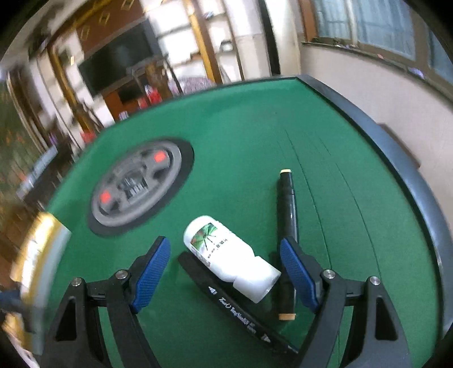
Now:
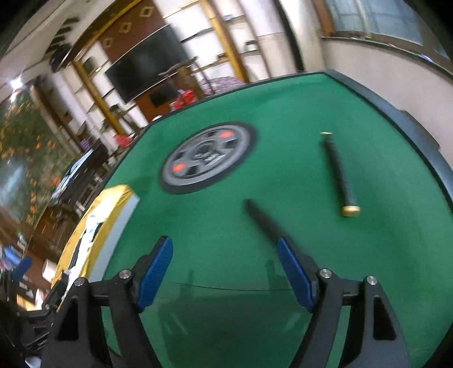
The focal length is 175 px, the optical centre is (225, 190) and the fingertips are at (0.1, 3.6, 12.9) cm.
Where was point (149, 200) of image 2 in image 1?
[77, 236]
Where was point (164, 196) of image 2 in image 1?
[87, 234]
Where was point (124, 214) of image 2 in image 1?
[53, 252]
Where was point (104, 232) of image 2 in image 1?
[38, 267]
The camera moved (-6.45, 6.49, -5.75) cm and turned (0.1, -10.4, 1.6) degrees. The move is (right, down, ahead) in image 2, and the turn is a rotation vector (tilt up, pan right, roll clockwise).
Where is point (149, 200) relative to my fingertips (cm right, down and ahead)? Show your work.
Match in image 1: (77, 236)
Lens distortion: too large to triangulate
Depth ≈ 30.9 cm
Right of the camera ≈ -14.3 cm
Down from the camera ≈ 1.8 cm
From the fingertips = (right, down, depth) − fingertips = (-14.3, 1.8, 30.9) − (0.1, 3.6, 12.9) = (-14.4, -1.8, 18.0) cm
Would closing now pinch that exact spot? no
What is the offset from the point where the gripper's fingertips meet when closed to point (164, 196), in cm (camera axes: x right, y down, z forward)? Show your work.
Match in image 1: (87, 234)
Lens distortion: too large to triangulate
Depth ≈ 29.7 cm
Right of the camera ≈ -10.9 cm
Down from the camera ≈ 1.1 cm
From the fingertips = (right, down, depth) − fingertips = (-10.9, 1.1, 29.7) − (0.1, 3.6, 12.9) = (-11.0, -2.5, 16.8) cm
Would closing now pinch that exact spot? no
